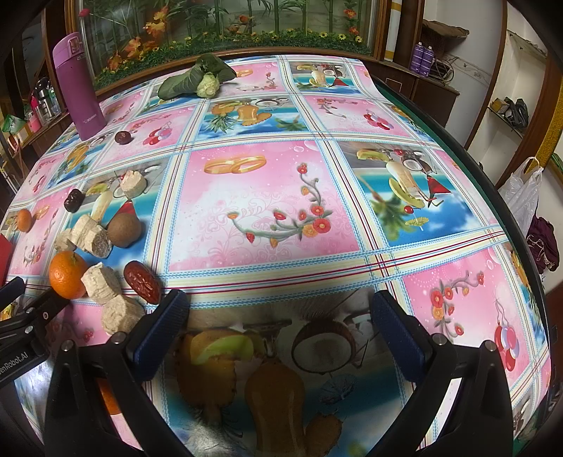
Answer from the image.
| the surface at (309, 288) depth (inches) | 4.6 |
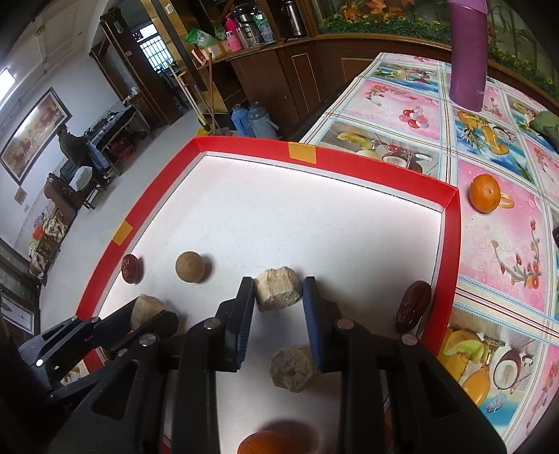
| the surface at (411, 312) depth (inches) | 3.7 |
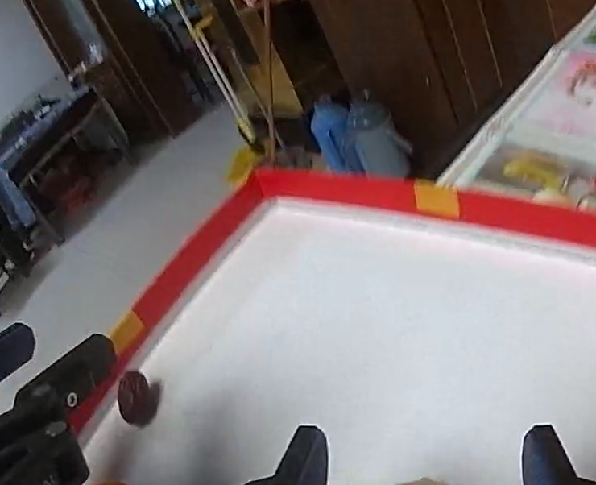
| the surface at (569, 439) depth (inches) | 5.7 |
